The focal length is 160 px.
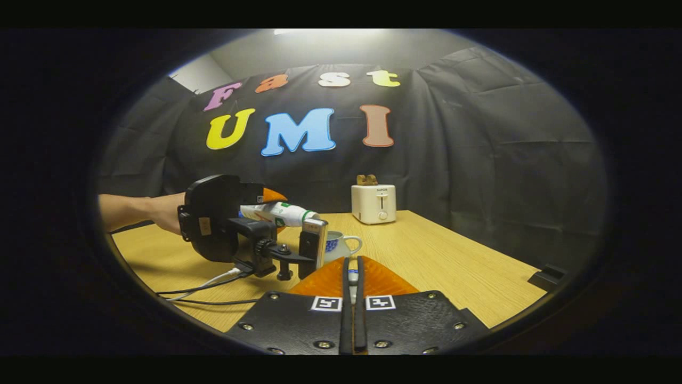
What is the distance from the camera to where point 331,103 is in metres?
0.657

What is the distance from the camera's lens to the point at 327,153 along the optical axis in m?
0.708

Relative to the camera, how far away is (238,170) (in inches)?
27.48

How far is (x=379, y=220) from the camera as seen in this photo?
1.805ft

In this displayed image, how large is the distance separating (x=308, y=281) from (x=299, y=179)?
68.1 centimetres

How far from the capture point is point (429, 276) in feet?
0.680

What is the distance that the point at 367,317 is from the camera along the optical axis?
0.052 metres

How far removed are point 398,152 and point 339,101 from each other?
43.2cm

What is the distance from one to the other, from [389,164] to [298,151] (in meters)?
0.439

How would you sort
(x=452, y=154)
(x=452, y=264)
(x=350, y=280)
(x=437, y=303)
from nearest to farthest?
1. (x=437, y=303)
2. (x=350, y=280)
3. (x=452, y=264)
4. (x=452, y=154)

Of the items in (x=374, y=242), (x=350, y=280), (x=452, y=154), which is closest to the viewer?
(x=350, y=280)

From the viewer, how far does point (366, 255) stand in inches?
12.36

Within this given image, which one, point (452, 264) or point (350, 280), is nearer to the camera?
point (350, 280)

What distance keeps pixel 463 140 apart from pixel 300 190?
832 mm

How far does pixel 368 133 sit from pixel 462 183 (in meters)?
0.517

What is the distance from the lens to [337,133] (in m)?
0.690

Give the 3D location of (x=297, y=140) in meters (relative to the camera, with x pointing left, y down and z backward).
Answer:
(0.210, -0.345, -0.688)

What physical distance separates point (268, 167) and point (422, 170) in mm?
754

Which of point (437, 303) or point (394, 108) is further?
point (394, 108)

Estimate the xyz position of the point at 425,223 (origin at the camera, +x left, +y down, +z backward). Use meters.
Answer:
(-0.302, 0.077, -0.519)

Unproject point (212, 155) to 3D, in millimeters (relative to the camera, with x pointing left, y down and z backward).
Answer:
(751, -325, -641)

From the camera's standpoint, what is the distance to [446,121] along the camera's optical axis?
552 mm
